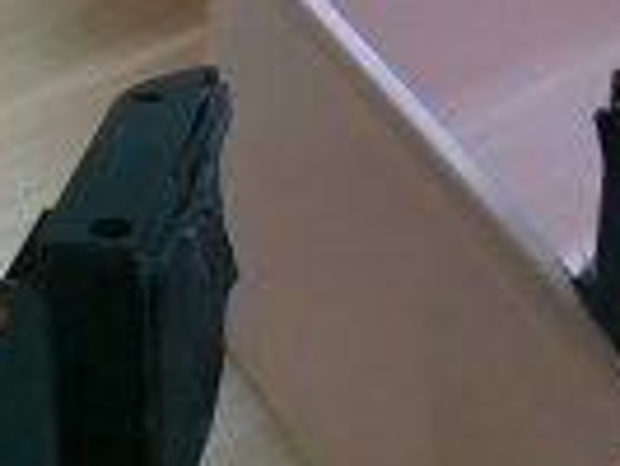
Operator: hey which is further back, the point at 296,198 or the point at 524,202
Robot: The point at 524,202
Operator: hey which is further back, the point at 496,333 or the point at 114,295
Robot: The point at 496,333
Operator: hey which is further back, the point at 398,244 or the point at 491,295
Robot: The point at 398,244
Operator: Depth to the point at 496,258, please.
Robot: 0.101 m
Operator: Could you work out the distance between the point at 524,202 and the point at 496,258?
Robot: 0.172 m
